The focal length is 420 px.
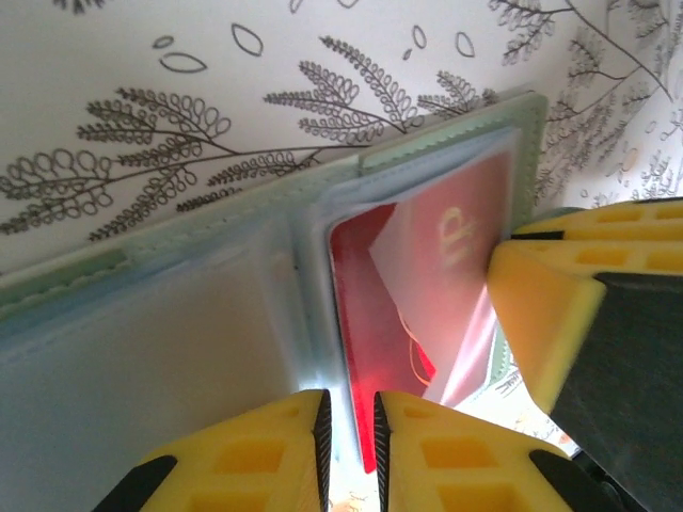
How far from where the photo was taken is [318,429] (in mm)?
72

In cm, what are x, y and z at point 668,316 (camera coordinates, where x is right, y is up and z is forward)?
(5.6, -1.0, 7.2)

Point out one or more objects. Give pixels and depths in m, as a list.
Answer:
- red credit card (427,268): 0.101 m

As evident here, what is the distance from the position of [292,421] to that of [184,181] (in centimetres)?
4.5

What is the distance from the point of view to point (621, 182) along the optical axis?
0.524 feet

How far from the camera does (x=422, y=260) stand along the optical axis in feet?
0.326

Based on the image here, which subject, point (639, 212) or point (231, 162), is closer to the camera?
point (231, 162)

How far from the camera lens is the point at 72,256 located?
0.061 m

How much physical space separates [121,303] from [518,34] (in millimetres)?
98

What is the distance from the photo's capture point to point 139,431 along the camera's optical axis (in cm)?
7.3

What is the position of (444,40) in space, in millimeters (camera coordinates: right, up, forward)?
(20, 43, 82)

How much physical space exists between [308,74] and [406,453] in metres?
0.063

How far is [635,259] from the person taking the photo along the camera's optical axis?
3.28 inches

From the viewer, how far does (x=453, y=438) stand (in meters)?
0.069

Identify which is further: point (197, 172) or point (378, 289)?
point (378, 289)

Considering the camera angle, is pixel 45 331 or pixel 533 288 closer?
pixel 45 331

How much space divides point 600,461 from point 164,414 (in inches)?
3.55

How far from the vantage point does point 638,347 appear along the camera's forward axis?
0.251 feet
